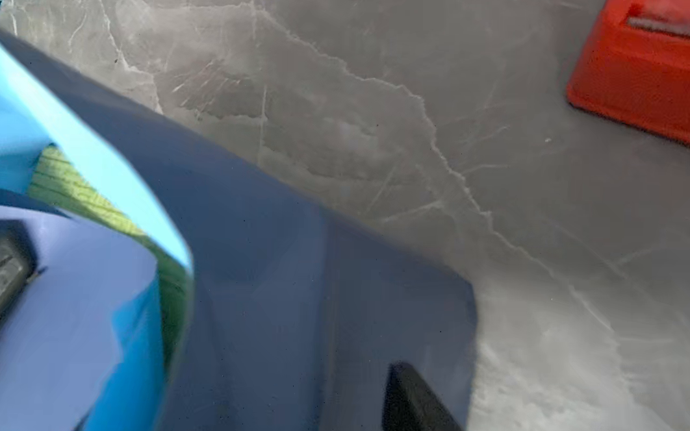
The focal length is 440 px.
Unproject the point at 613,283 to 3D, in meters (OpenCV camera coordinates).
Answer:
(0.097, 0.021, 0.191)

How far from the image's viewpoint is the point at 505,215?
208mm

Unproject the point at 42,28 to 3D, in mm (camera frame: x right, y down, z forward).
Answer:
(-338, -194, 413)

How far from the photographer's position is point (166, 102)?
30.8 centimetres

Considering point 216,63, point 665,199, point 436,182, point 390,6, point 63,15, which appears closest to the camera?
point 665,199

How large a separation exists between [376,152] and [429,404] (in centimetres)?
15.5

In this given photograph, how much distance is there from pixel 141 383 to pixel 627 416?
0.176 m

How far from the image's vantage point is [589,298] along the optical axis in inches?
7.62

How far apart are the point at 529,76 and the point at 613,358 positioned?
0.360ft

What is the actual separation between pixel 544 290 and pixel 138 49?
1.067 ft

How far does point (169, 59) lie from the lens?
31.4cm

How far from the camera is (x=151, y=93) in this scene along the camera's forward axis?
12.50 inches

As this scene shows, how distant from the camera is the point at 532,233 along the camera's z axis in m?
0.203

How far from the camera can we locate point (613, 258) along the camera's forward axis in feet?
0.630

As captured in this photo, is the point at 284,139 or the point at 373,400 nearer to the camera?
the point at 373,400

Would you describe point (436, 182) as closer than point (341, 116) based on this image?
Yes

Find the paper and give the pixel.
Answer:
(273, 313)

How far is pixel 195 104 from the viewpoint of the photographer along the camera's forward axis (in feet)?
0.965
